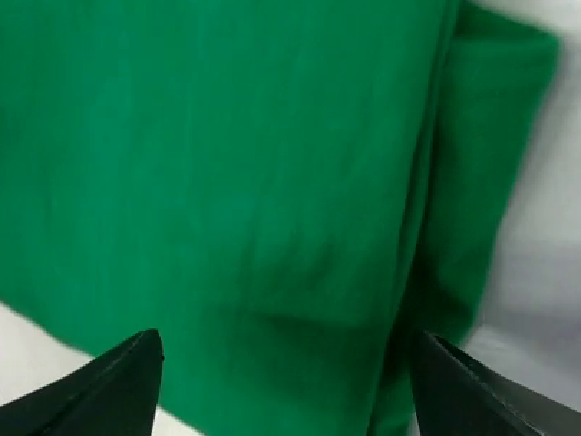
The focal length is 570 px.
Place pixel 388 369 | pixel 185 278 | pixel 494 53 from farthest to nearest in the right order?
pixel 185 278 > pixel 388 369 > pixel 494 53

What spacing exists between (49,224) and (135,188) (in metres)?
0.067

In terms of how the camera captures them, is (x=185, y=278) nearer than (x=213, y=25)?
No

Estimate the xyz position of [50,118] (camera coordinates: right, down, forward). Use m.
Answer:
(-0.099, -0.041, 0.238)

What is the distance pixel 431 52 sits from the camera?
0.433 feet

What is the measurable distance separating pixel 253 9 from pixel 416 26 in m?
0.051

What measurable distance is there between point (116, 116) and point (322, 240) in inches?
3.94

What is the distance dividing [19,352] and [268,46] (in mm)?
269

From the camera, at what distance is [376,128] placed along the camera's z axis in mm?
143

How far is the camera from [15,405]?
0.092 m

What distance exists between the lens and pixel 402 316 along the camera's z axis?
154mm

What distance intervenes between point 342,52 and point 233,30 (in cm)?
3.8

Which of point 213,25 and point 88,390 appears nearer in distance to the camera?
point 88,390

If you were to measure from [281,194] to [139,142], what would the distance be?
0.223 feet

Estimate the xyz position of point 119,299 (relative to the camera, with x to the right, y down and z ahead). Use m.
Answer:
(-0.070, 0.033, 0.228)

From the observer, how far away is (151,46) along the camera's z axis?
193 mm

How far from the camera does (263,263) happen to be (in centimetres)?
17.2

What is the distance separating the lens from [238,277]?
0.179m

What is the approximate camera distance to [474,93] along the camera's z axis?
0.133m

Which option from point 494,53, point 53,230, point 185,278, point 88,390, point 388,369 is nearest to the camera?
point 88,390

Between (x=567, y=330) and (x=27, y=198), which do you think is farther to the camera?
(x=27, y=198)

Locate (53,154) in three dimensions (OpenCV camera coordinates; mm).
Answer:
(-100, -27, 241)

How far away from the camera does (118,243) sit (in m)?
0.221
